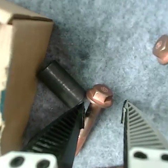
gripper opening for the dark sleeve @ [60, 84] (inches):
0.7
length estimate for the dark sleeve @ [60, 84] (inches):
1.4
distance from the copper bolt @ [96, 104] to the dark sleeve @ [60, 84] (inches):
1.2
